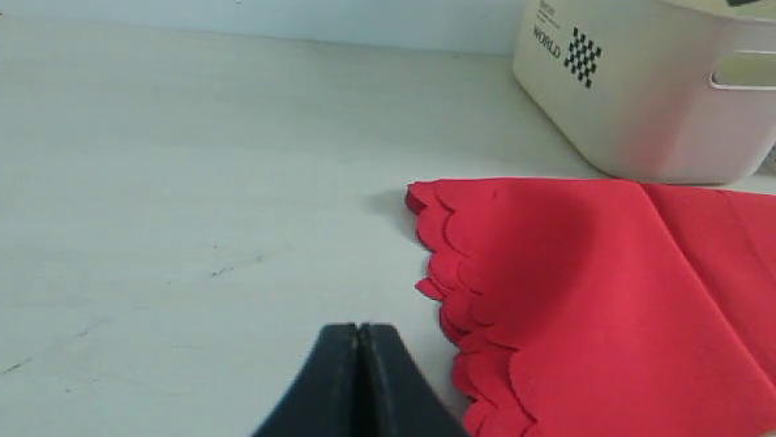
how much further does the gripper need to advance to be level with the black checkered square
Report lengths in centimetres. 40.8
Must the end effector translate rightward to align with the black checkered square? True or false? True
